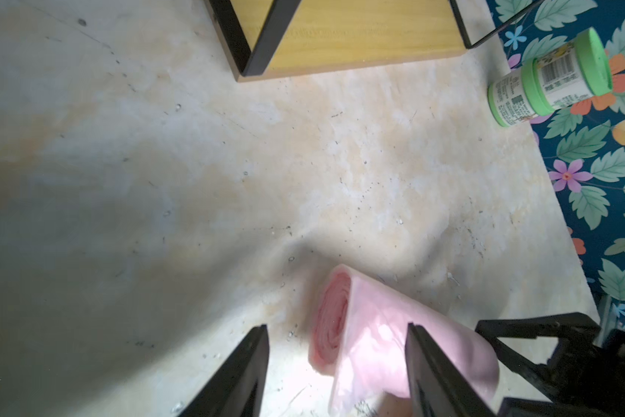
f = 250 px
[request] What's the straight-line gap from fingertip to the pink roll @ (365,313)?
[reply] Something like 0.029 meters.
